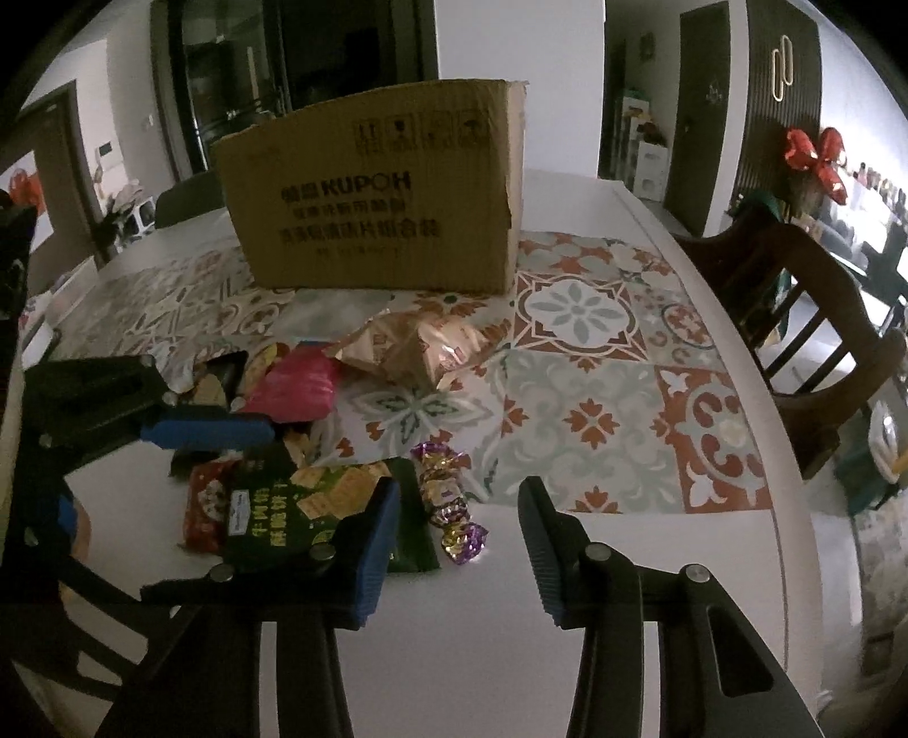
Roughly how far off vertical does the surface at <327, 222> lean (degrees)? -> 3 deg
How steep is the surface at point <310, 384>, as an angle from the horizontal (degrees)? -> 12 deg
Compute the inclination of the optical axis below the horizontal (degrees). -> 45 deg
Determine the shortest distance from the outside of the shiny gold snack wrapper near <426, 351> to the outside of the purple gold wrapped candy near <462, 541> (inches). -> 2.3 inches
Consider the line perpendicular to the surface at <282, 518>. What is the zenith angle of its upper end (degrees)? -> 12 deg
